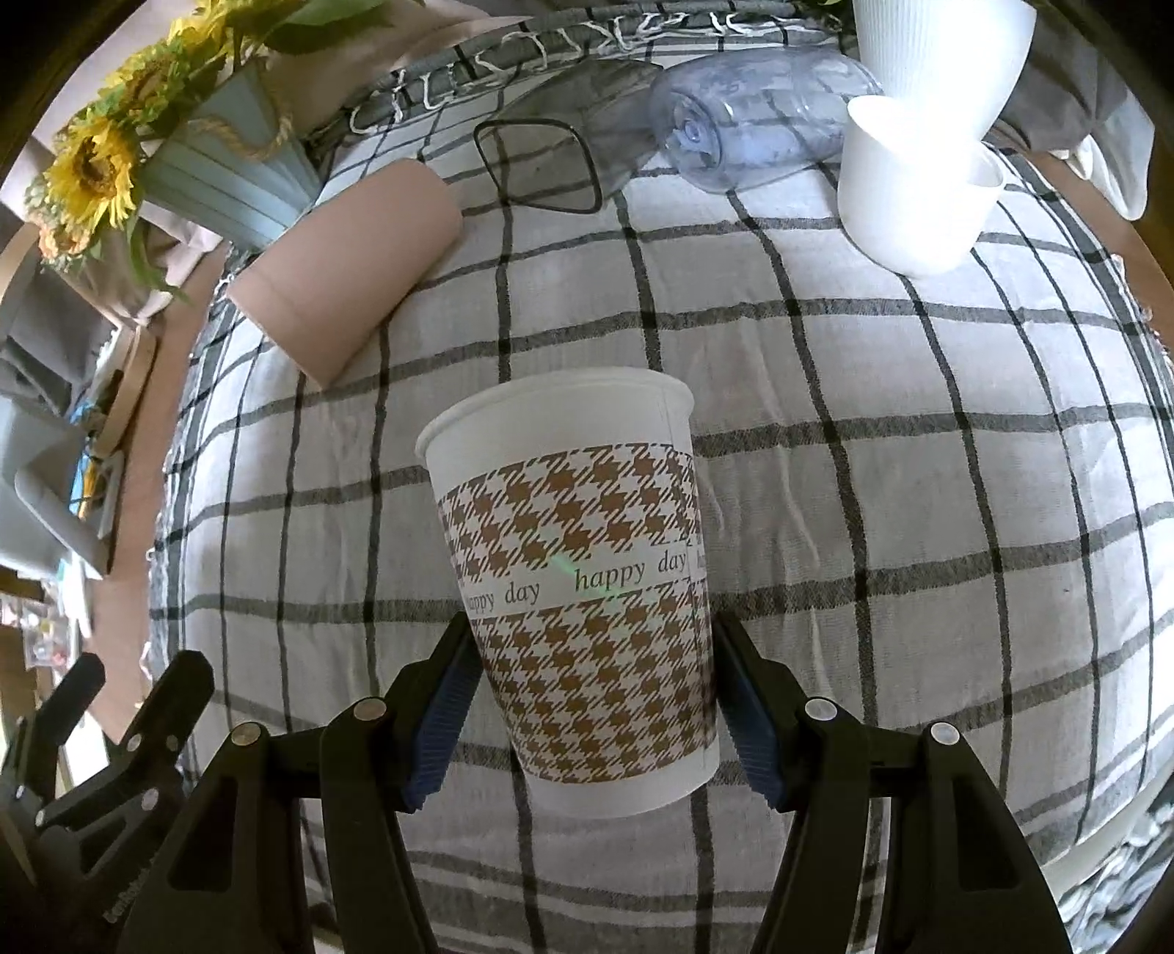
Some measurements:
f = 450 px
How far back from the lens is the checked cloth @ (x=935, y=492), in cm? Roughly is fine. 12
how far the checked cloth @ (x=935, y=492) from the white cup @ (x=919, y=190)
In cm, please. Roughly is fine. 11
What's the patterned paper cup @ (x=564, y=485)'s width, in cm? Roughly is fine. 5
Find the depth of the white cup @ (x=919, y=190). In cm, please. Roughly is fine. 9
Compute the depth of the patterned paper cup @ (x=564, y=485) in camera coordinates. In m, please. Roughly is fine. 0.08
